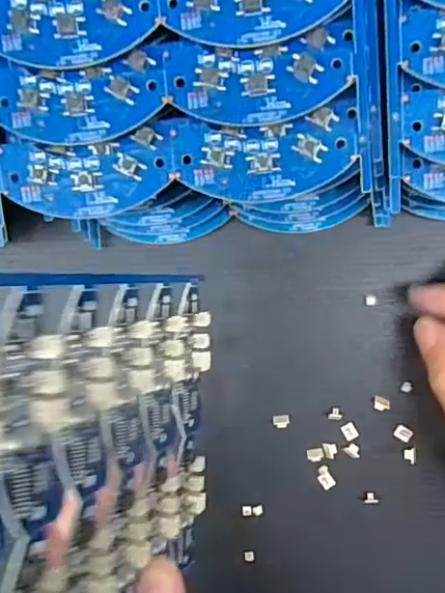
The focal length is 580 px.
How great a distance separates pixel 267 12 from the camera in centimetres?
21.1

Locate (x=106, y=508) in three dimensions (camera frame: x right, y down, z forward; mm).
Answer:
(-39, 71, 185)

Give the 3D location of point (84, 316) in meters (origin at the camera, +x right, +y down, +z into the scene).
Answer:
(-0.039, 0.007, 0.164)

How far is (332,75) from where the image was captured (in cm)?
20.9

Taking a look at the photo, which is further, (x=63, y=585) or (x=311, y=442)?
(x=311, y=442)

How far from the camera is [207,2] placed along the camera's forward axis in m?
0.21

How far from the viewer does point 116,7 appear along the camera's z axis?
215mm

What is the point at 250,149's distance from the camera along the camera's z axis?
0.695 ft

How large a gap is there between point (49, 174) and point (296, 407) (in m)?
0.16

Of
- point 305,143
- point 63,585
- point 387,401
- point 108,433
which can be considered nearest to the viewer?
point 63,585

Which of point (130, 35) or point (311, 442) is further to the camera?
point (311, 442)

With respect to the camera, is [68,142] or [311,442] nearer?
[68,142]

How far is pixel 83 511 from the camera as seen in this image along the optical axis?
17.2 cm

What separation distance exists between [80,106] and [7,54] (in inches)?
1.27

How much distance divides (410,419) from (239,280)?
0.364 feet

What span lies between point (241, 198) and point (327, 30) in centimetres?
6.5

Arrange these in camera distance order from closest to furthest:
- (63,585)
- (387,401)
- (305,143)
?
1. (63,585)
2. (305,143)
3. (387,401)

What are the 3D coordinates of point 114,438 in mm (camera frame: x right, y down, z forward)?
(-36, 48, 190)

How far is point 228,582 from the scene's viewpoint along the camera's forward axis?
0.29 m

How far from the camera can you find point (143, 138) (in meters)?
0.22

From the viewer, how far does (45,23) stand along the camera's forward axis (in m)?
0.22

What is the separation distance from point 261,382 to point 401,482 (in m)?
0.09

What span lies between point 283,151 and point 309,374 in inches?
4.75
